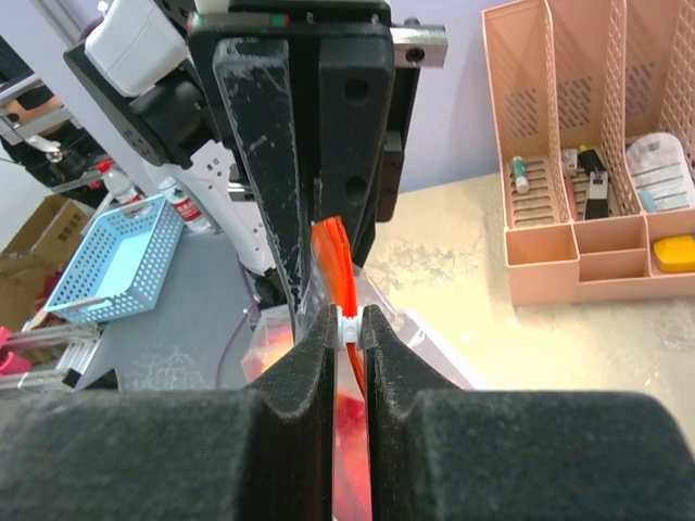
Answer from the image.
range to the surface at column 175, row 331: 800 millimeters.
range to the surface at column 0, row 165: 2538 millimeters.
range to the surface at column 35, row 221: 2633 millimeters.
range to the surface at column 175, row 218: 990 millimeters.
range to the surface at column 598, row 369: 503 millimeters.
